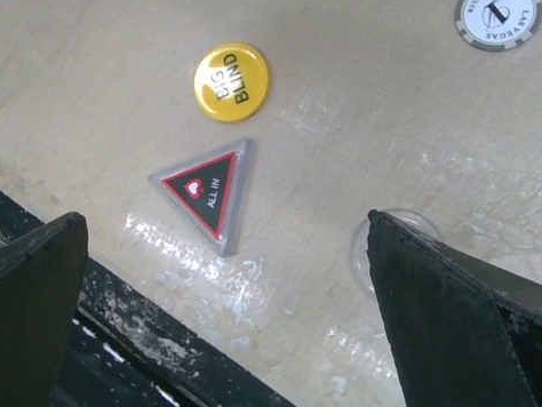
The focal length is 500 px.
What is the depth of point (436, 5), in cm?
26.8
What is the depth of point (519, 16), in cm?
24.8
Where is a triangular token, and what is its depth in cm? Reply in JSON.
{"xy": [206, 190], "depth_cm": 29.9}
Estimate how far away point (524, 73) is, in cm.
24.6
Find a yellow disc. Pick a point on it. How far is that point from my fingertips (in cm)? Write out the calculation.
Where the fingertips would meet: pixel (224, 227), depth ~ 14.8 cm
Yellow disc: pixel (231, 81), depth ~ 30.6 cm
Forward = object depth - fingertip depth = 30.6 - 14.8 = 15.8 cm
Right of the fingertips ~ 0.2 cm
Down from the fingertips ~ -6.2 cm
Total distance = sqrt(forward**2 + right**2 + down**2) = sqrt(15.8**2 + 0.2**2 + (-6.2)**2) = 17.0 cm
